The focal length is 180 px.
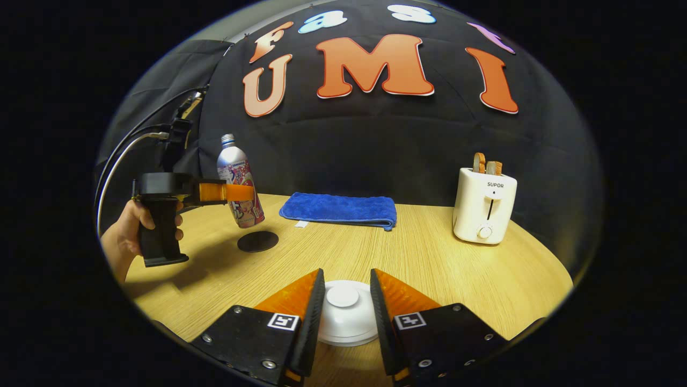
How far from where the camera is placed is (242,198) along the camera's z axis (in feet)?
0.756

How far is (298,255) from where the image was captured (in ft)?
0.926

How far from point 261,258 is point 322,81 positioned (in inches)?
23.44

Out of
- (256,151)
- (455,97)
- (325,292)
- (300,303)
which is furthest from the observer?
(256,151)

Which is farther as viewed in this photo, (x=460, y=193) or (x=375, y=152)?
(x=375, y=152)

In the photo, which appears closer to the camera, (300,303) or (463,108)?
(300,303)

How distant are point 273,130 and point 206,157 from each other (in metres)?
0.534

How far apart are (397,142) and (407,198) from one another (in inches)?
7.88

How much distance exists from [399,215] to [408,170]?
15.6 centimetres

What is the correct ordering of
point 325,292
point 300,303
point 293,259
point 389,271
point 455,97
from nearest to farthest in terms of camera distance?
point 300,303
point 325,292
point 389,271
point 293,259
point 455,97

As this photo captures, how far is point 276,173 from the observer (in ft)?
2.120

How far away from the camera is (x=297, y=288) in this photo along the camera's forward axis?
10.7 centimetres

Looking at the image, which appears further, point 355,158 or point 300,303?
point 355,158

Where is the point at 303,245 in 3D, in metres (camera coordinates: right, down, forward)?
(-0.081, 0.104, 0.318)

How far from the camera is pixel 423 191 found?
0.493m

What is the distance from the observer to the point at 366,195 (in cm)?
56.2

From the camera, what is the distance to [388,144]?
470mm

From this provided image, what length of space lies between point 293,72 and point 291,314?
0.731 metres

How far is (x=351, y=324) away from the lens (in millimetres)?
86

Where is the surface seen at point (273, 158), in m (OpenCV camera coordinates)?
(-0.283, -0.179, 0.622)

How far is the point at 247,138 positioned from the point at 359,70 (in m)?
0.551

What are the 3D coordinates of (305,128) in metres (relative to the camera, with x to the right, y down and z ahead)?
(-0.133, -0.273, 0.529)

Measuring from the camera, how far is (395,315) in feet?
0.223
